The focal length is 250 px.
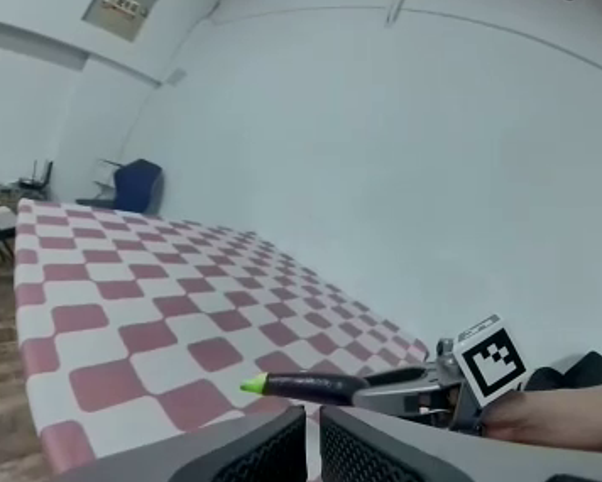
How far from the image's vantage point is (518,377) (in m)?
0.174

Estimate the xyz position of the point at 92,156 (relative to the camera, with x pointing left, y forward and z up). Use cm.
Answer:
(177.3, 184.3, 77.3)

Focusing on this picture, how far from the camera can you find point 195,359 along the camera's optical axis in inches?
13.89

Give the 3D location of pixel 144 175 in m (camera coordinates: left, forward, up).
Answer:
(1.217, 1.843, 0.542)

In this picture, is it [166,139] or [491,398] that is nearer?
[491,398]

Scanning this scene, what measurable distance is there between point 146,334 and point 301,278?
676 mm

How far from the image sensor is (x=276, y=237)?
127.7 centimetres

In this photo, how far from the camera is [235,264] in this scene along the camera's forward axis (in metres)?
0.810

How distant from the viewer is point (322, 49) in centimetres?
124.3

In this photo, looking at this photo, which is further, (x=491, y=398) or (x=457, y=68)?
(x=457, y=68)

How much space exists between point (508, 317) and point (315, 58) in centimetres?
150.6

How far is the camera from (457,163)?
862 mm

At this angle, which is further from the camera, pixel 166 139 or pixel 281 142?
pixel 166 139

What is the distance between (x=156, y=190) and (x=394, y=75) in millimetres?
1867

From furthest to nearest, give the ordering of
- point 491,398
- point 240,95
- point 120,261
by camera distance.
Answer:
point 240,95 > point 120,261 > point 491,398

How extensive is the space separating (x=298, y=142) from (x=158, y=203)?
1325 mm

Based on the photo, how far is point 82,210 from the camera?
2.157 ft

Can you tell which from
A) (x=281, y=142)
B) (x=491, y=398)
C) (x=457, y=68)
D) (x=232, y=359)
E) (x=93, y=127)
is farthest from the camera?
(x=93, y=127)

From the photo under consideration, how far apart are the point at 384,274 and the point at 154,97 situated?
240.8 centimetres

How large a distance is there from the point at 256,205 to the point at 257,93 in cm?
69.7

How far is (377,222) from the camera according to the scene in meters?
1.009

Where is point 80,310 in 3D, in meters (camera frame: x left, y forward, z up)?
(0.350, 0.324, -0.098)

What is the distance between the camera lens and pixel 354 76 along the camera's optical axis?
1.128 m
